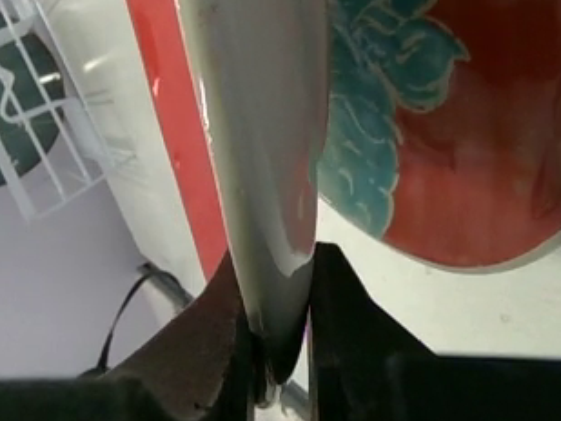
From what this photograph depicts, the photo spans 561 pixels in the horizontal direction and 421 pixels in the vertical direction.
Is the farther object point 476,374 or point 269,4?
point 269,4

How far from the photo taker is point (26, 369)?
1042 mm

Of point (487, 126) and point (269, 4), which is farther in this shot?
point (487, 126)

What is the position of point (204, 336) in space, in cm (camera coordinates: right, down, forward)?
(-1.0, 1.6, 9.3)

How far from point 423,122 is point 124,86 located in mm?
449

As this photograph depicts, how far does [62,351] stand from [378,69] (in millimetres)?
950

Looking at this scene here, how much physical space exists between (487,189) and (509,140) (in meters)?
0.015

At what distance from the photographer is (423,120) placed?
19.5 cm

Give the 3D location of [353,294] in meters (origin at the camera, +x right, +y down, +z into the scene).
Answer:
(0.011, 0.013, 0.109)

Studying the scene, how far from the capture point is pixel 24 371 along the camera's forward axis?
1.041 metres

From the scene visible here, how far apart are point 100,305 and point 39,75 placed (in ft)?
1.308

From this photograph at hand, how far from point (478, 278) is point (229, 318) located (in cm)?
15.3

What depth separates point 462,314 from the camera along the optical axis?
25.8 cm

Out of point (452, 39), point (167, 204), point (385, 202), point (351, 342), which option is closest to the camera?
point (351, 342)

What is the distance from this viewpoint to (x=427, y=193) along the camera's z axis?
19.9 cm

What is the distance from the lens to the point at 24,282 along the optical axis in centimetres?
102.1

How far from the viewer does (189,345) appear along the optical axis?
9.1cm

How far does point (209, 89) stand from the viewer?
0.300 feet

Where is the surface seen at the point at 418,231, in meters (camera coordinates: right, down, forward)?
(0.039, 0.006, 0.202)

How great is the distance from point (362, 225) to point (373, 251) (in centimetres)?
7.7

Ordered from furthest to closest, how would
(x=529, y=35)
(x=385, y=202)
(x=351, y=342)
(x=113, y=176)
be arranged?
1. (x=113, y=176)
2. (x=385, y=202)
3. (x=529, y=35)
4. (x=351, y=342)

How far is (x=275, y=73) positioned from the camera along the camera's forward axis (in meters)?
0.096

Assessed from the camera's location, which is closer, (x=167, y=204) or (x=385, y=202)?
(x=385, y=202)
